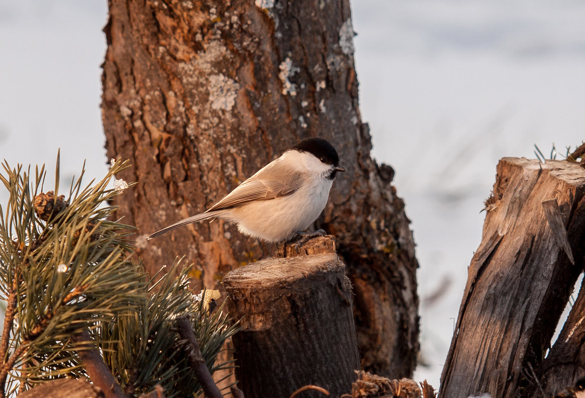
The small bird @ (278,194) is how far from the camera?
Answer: It's 44.5 centimetres away.
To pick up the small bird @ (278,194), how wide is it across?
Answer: My estimate is 4.6 centimetres.
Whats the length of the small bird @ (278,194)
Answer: I'd put the small bird @ (278,194) at 11.7 centimetres.
